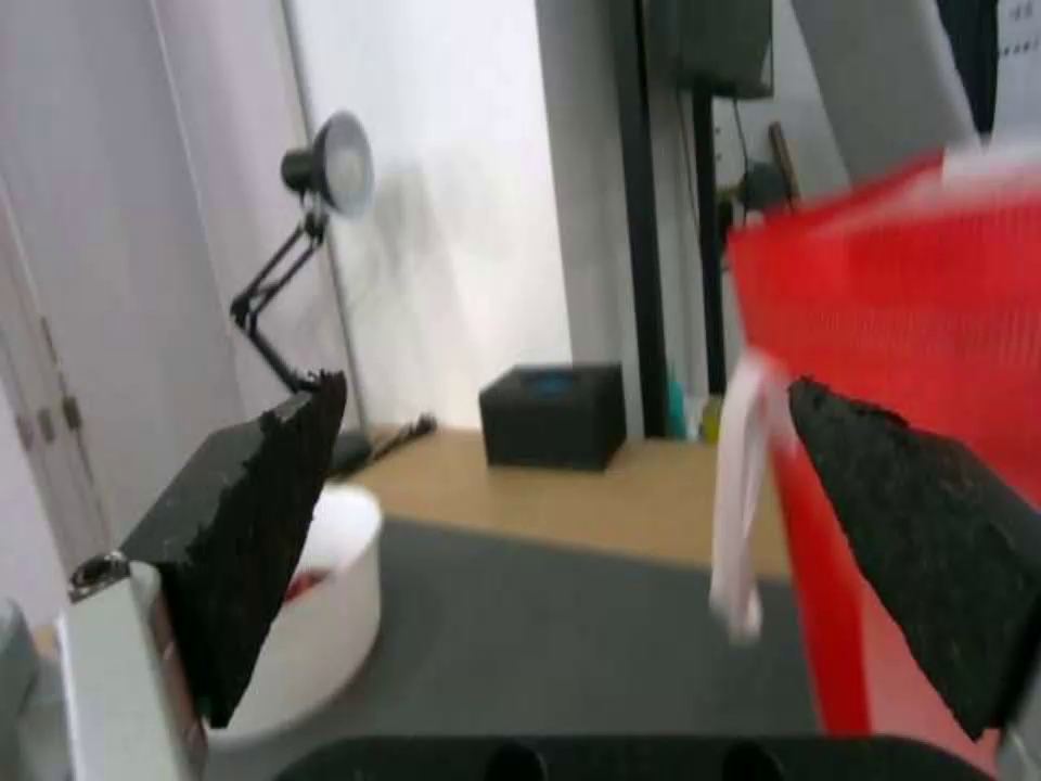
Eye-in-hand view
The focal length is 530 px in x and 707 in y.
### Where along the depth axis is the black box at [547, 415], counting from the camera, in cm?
Depth: 80.1 centimetres.

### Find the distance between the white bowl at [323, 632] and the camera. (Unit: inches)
18.4 inches, roughly.

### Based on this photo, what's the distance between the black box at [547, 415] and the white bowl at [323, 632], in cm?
It comes to 41.6 centimetres.

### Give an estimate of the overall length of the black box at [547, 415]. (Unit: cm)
22.7 centimetres.

